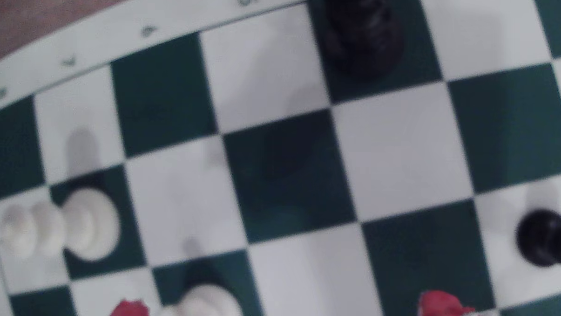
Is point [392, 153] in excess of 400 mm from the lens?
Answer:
No
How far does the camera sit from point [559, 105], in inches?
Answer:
It's roughly 6.6 in from the lens.
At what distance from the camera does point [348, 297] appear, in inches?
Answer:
Close to 7.0 in.
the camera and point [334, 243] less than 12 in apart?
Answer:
Yes
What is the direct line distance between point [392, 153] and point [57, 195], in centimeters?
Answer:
It's about 12.4 cm.
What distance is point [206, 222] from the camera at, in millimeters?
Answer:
It's about 189 mm away.
